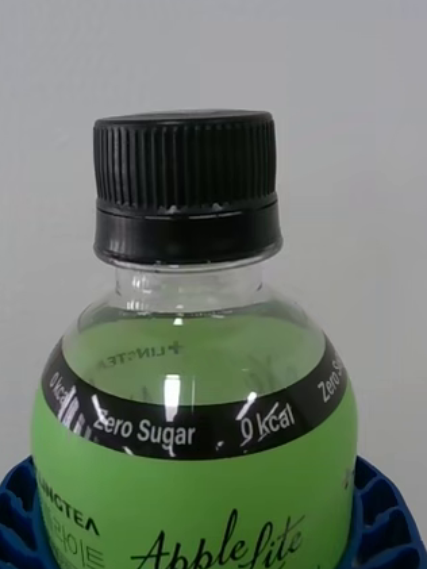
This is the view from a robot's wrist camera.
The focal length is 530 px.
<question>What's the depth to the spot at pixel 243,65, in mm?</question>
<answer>~187 millimeters</answer>
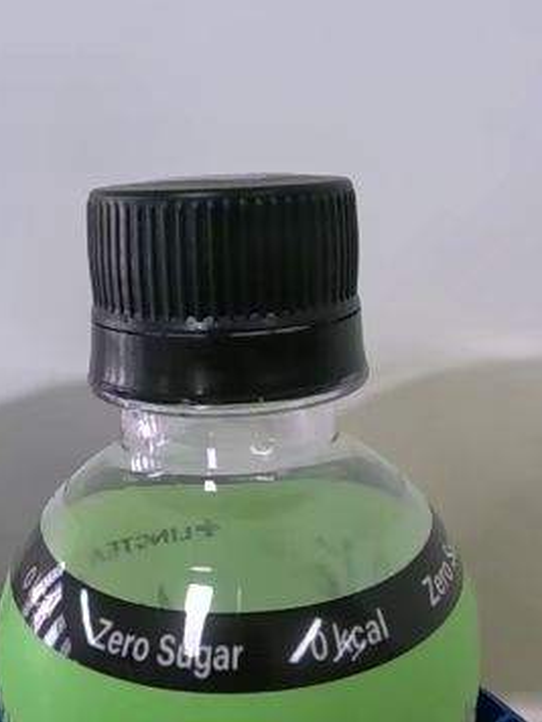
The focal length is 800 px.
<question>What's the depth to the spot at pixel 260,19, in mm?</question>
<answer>~340 millimeters</answer>
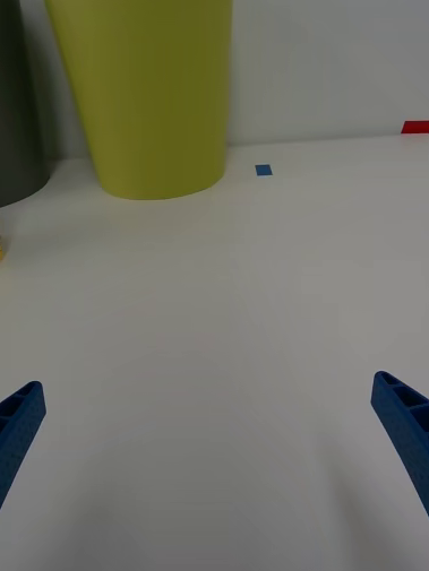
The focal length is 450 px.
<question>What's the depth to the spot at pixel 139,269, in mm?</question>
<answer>~376 millimeters</answer>
